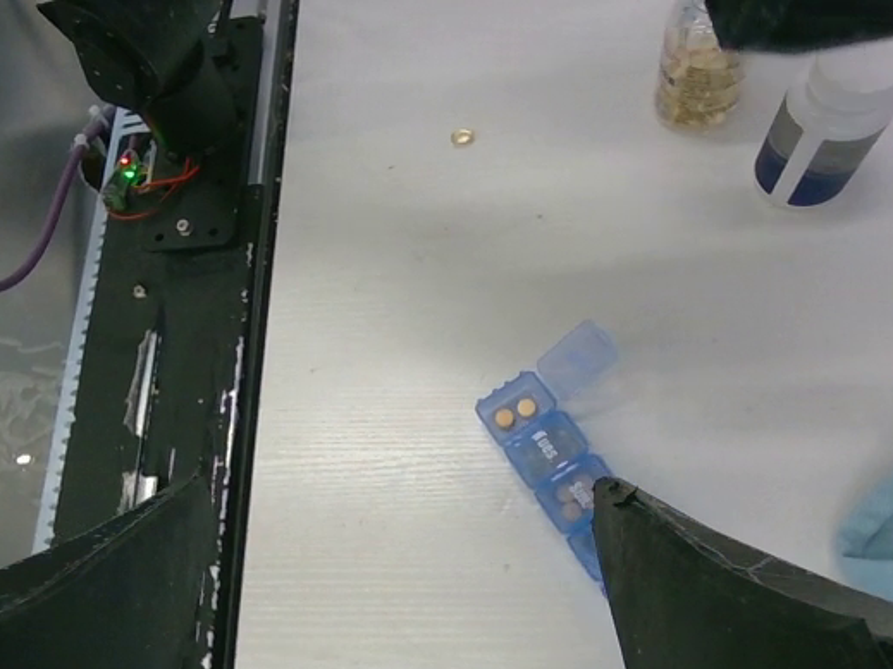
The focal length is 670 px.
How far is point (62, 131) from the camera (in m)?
0.52
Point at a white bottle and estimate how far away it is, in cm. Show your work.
Pixel: (831, 119)
Endpoints: (790, 88), (873, 145)
Apparent size = sqrt((873 - 790)**2 + (145 - 88)**2) = 101 px
True size ~ 5.0 cm
Distance = focal length * true size / apparent size = 670 * 5.0 / 101 = 33.2 cm
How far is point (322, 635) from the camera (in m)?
0.36
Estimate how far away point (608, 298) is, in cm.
39.0
